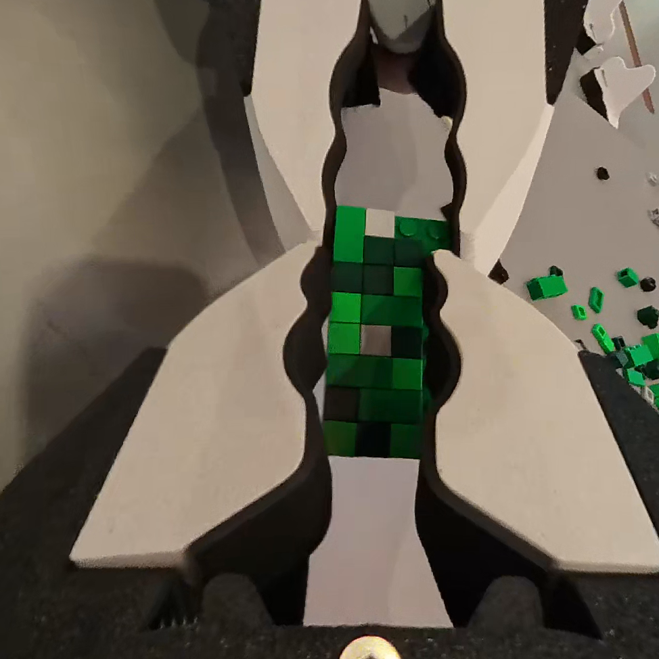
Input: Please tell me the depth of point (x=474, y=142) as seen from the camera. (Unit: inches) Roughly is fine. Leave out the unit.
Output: 5
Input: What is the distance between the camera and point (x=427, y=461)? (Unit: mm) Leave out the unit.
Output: 75
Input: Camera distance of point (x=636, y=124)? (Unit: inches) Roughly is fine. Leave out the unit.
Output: 21
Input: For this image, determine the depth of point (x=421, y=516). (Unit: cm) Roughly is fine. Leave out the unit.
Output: 8
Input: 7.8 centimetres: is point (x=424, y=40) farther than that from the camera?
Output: Yes
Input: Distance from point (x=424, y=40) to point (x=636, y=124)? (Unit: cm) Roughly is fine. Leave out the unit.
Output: 50
